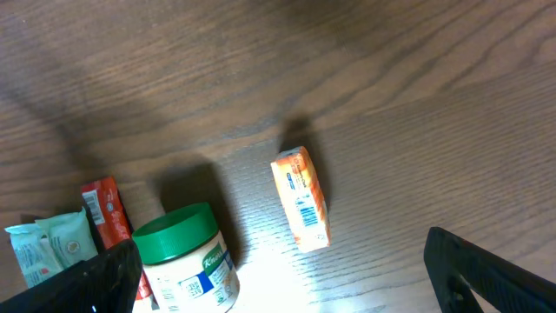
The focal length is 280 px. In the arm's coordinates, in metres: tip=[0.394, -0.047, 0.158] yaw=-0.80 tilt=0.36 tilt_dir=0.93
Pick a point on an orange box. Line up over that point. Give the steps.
Orange box: pixel (296, 181)
Where the gripper would land: (285, 191)
Offset right in the image ≈ 0.008 m
Offset up in the image ≈ 0.008 m
Image right, in the arm's axes = (cos(yaw), sin(yaw)) = (cos(-0.80), sin(-0.80)) = (0.697, -0.717)
Image up, in the arm's axes = (-sin(yaw), cos(yaw)) = (0.717, 0.697)
Move = offset right × image right + offset up × image up = 0.008 × (0.697, -0.717) + 0.008 × (0.717, 0.697) = (0.011, 0.000) m
New position = tip + move = (0.394, -0.047) + (0.011, 0.000) = (0.405, -0.047) m
Distance to move = √(0.011² + 0.000²) = 0.011 m
Already lined up (within 0.02 m)? 0.011 < 0.02, so yes
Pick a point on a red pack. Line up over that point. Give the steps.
Red pack: pixel (99, 191)
Where the gripper would land: (285, 191)
Offset right in the image ≈ -0.179 m
Offset up in the image ≈ -0.013 m
Image right, in the arm's axes = (cos(yaw), sin(yaw)) = (cos(-0.80), sin(-0.80)) = (0.697, -0.717)
Image up, in the arm's axes = (-sin(yaw), cos(yaw)) = (0.717, 0.697)
Move = offset right × image right + offset up × image up = -0.179 × (0.697, -0.717) + (-0.013) × (0.717, 0.697) = (-0.134, 0.119) m
New position = tip + move = (0.394, -0.047) + (-0.134, 0.119) = (0.260, 0.072) m
Distance to move = √((-0.134)² + 0.119²) = 0.179 m
Already lined up (within 0.02 m)? 0.179 ≥ 0.02, so no
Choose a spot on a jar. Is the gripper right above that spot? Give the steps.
Jar: pixel (188, 264)
Where the gripper would land: (285, 191)
Offset right in the image ≈ -0.071 m
Offset up in the image ≈ -0.055 m
Image right, in the arm's axes = (cos(yaw), sin(yaw)) = (cos(-0.80), sin(-0.80)) = (0.697, -0.717)
Image up, in the arm's axes = (-sin(yaw), cos(yaw)) = (0.717, 0.697)
Move = offset right × image right + offset up × image up = -0.071 × (0.697, -0.717) + (-0.055) × (0.717, 0.697) = (-0.089, 0.013) m
New position = tip + move = (0.394, -0.047) + (-0.089, 0.013) = (0.305, -0.034) m
Distance to move = √((-0.089)² + 0.013²) = 0.090 m
Lined up (within 0.02 m)? 0.090 ≥ 0.02, so no
